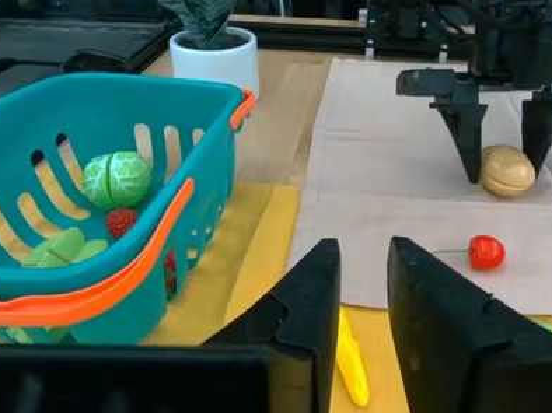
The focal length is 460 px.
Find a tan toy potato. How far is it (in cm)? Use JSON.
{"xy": [506, 167], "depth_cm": 37.9}
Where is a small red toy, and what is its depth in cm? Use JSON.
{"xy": [488, 249], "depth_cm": 31.5}
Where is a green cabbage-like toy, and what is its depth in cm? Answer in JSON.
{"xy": [116, 172], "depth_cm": 35.0}
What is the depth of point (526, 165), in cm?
37.8
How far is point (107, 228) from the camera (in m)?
0.333
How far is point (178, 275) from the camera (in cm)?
27.9
